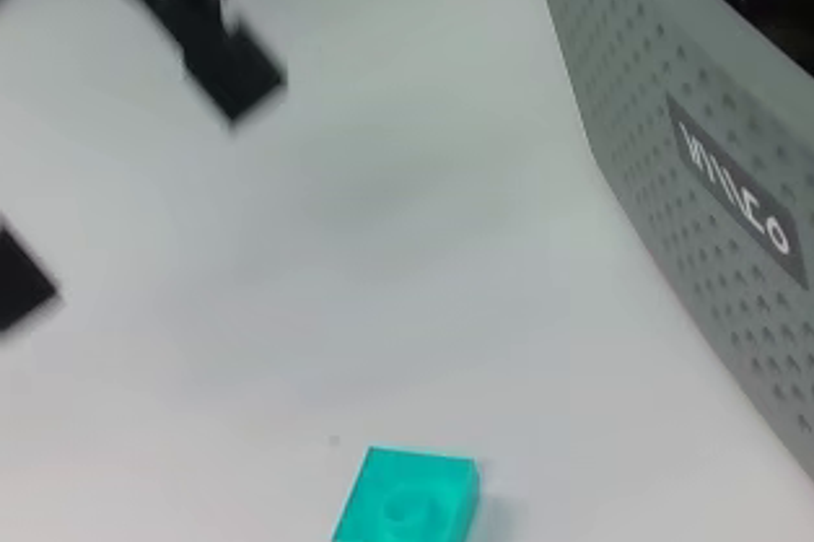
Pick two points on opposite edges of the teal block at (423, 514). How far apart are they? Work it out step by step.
Real span ≈ 3.3 cm
Edge pixels: (345, 503), (471, 521)
Span in pixels = √((471 - 345)² + (521 - 503)²) = 127 px
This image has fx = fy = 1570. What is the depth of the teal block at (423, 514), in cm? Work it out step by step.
Depth = focal length × real span / span in pixels = 1570 × 3.3 / 127 = 40.8 cm
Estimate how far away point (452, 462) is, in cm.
41.7
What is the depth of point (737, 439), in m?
0.410
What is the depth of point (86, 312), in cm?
52.9
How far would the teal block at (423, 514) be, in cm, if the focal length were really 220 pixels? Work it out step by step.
Depth = focal length × real span / span in pixels = 220 × 3.3 / 127 = 5.7 cm
